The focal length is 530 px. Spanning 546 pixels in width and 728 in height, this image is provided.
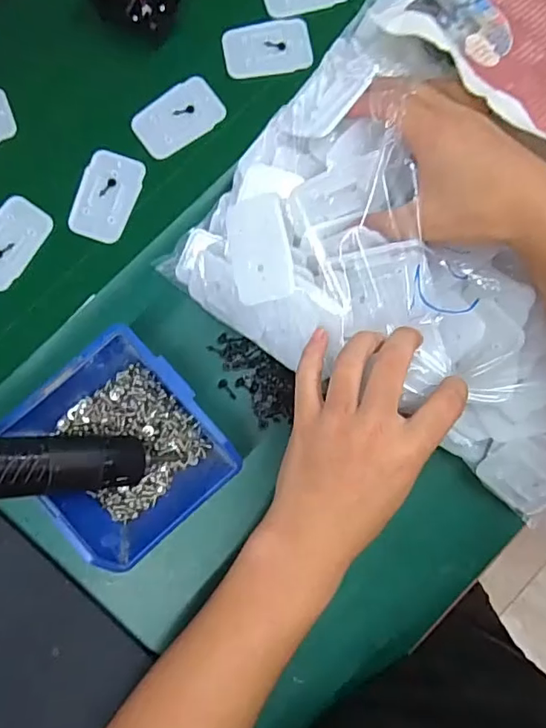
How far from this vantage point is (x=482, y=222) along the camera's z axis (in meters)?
0.315

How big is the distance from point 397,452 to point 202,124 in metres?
0.298

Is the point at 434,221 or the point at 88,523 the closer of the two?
the point at 434,221

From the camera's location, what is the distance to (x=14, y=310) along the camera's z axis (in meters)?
0.405

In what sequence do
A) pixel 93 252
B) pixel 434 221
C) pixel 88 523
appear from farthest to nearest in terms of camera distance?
1. pixel 93 252
2. pixel 88 523
3. pixel 434 221

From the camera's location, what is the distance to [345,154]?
34.0 cm

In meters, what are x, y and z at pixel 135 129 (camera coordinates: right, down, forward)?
(-0.109, -0.187, 0.418)

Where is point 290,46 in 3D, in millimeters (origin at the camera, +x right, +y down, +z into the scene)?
(14, -258, 426)

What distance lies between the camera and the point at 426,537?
15.42 inches

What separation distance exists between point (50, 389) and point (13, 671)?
20.8 cm

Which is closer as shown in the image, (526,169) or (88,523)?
(526,169)

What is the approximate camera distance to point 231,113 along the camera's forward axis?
0.420 m

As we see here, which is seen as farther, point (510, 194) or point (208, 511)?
point (208, 511)

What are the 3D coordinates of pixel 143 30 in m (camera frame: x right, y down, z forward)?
(-0.105, -0.270, 0.424)

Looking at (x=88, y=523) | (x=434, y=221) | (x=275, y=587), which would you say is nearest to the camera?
(x=275, y=587)

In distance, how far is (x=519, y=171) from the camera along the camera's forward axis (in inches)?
12.05

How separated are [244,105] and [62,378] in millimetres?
258

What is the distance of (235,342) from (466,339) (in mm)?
164

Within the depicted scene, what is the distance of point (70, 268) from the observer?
0.407 metres

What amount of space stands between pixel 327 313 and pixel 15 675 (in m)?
0.333

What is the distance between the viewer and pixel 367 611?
1.272ft

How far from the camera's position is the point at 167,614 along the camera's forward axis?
37.8cm

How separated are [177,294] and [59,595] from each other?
0.763 ft
